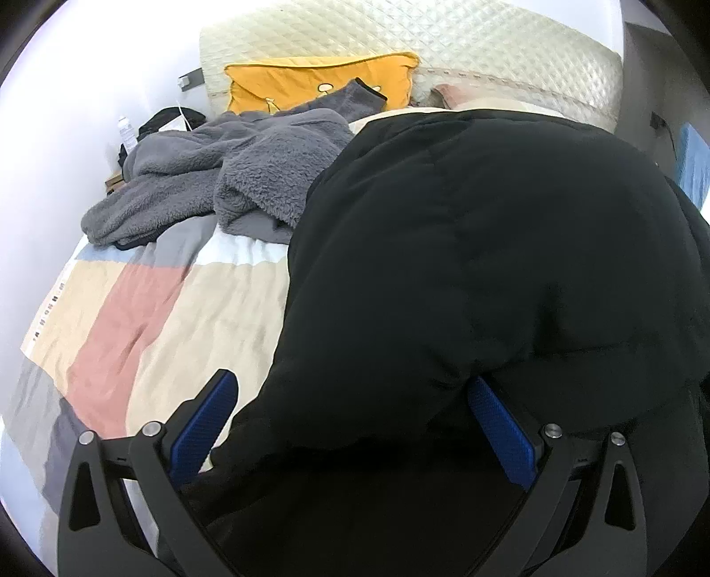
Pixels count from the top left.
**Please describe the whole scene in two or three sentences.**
A large, padded black garment is spread over a bed whose cover has blocks of beige, pink, grey and pale blue. Behind it are a fluffy grey textile, a yellow pillow and a quilted, cream-coloured headboard against a white wall. Two dark gripper fingers with blue pads extend into the foreground.

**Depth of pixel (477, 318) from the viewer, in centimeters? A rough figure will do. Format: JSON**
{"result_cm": 9}

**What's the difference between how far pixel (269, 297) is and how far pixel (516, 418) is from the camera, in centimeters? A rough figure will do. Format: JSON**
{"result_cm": 18}

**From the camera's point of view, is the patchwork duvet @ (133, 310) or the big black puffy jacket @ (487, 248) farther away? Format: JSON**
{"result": "patchwork duvet"}

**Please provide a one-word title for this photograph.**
Bedroom

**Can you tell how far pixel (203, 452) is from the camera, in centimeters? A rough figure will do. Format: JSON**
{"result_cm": 7}

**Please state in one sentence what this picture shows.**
The picture shows a puffy black garment lying on a bed with a multicoloured cover, viewed from behind the two jaws of a gripper.

